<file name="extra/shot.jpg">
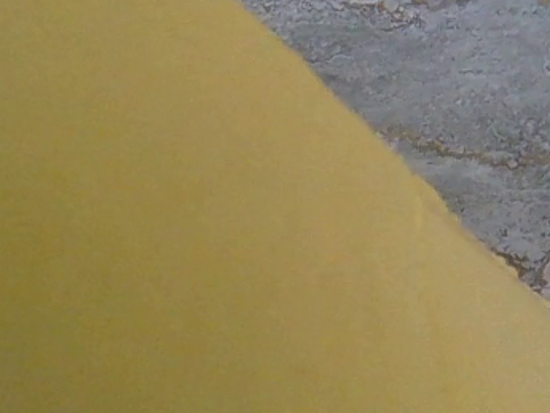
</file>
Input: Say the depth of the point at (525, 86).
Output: about 8.1 in
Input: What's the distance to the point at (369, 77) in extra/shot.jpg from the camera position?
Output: about 9.0 in
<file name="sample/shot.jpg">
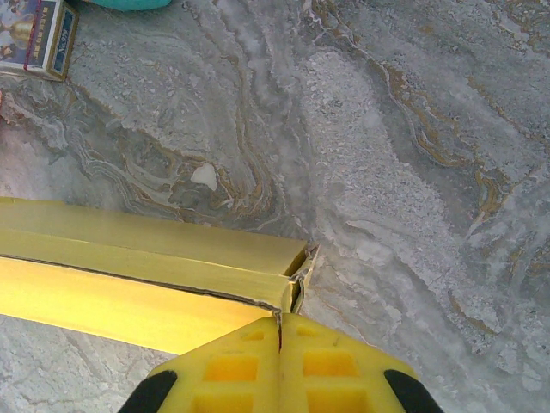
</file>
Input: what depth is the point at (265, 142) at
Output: about 9.7 in
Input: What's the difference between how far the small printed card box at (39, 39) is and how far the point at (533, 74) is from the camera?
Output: about 1.5 in
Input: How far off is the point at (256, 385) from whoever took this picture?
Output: about 2.4 in
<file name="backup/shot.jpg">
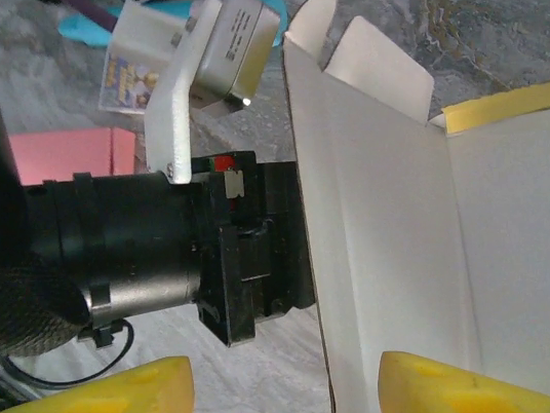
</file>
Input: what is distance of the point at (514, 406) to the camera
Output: about 2.5 in
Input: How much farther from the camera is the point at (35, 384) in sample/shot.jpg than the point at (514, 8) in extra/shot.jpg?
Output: 2.3 in
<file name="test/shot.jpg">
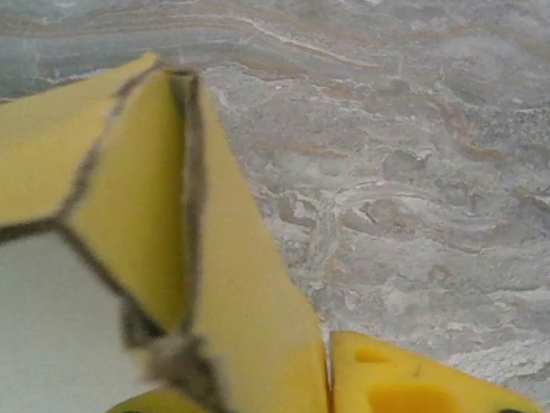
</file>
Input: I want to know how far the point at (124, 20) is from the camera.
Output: about 13.9 in
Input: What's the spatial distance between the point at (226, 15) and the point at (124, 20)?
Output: about 2.8 in
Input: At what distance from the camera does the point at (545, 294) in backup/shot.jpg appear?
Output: about 10.0 in
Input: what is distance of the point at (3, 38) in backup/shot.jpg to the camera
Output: about 18.2 in
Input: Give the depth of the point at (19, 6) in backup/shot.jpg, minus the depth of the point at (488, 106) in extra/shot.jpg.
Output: 9.6 in
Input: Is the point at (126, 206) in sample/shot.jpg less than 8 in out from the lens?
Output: no
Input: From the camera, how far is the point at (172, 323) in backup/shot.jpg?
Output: about 14.2 in
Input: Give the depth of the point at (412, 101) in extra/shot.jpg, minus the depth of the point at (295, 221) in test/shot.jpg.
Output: -4.8 in
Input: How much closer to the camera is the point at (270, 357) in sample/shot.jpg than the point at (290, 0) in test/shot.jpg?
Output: 11.3 in
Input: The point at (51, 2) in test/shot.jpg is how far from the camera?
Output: about 13.8 in
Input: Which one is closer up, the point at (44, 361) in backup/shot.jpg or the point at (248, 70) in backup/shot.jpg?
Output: the point at (248, 70) in backup/shot.jpg
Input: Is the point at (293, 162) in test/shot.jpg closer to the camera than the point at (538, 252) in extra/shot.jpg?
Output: no
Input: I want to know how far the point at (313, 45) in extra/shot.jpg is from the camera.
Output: about 9.3 in
